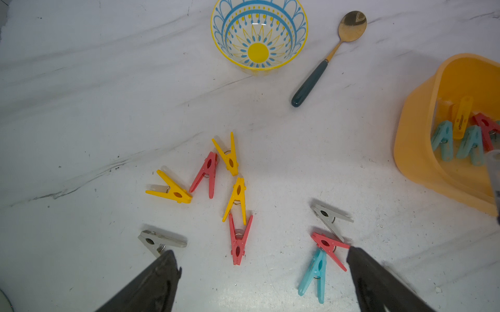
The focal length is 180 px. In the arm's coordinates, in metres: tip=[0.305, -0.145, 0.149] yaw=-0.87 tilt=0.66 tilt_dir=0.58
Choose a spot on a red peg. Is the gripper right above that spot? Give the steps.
Red peg: pixel (239, 240)
Going straight down, the gripper lands at: (247, 219)
Gap right in the image ~ -0.009 m
Gap up in the image ~ -0.022 m
Image right, in the arm's axes = (cos(yaw), sin(yaw)) = (cos(-0.87), sin(-0.87)) = (0.645, -0.764)
Image up, in the arm's axes = (-sin(yaw), cos(yaw)) = (0.764, 0.645)
Move = gap right * image right + gap up * image up = -0.009 * (0.645, -0.764) + (-0.022) * (0.764, 0.645) = (-0.023, -0.007) m
Goal = tip + move = (0.305, -0.145) + (-0.023, -0.007) = (0.282, -0.152) m
Length of the move = sqrt((-0.023)**2 + (-0.007)**2) = 0.024 m
Lined up (within 0.02 m)? 0.024 >= 0.02, so no
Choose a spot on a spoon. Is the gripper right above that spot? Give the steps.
Spoon: pixel (319, 78)
Going straight down, the gripper lands at: (247, 219)
Gap right in the image ~ 0.108 m
Gap up in the image ~ 0.190 m
Image right, in the arm's axes = (cos(yaw), sin(yaw)) = (cos(-0.87), sin(-0.87)) = (0.645, -0.764)
Image up, in the arm's axes = (-sin(yaw), cos(yaw)) = (0.764, 0.645)
Move = gap right * image right + gap up * image up = 0.108 * (0.645, -0.764) + 0.190 * (0.764, 0.645) = (0.215, 0.040) m
Goal = tip + move = (0.305, -0.145) + (0.215, 0.040) = (0.520, -0.105) m
Length of the move = sqrt(0.215**2 + 0.040**2) = 0.219 m
Lined up (within 0.02 m)? 0.219 >= 0.02, so no
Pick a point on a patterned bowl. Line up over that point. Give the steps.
Patterned bowl: pixel (258, 35)
Going straight down, the gripper lands at: (247, 219)
Gap right in the image ~ 0.015 m
Gap up in the image ~ 0.247 m
Image right, in the arm's axes = (cos(yaw), sin(yaw)) = (cos(-0.87), sin(-0.87)) = (0.645, -0.764)
Image up, in the arm's axes = (-sin(yaw), cos(yaw)) = (0.764, 0.645)
Move = gap right * image right + gap up * image up = 0.015 * (0.645, -0.764) + 0.247 * (0.764, 0.645) = (0.198, 0.148) m
Goal = tip + move = (0.305, -0.145) + (0.198, 0.148) = (0.503, 0.003) m
Length of the move = sqrt(0.198**2 + 0.148**2) = 0.247 m
Lined up already (within 0.02 m)? 0.247 >= 0.02, so no
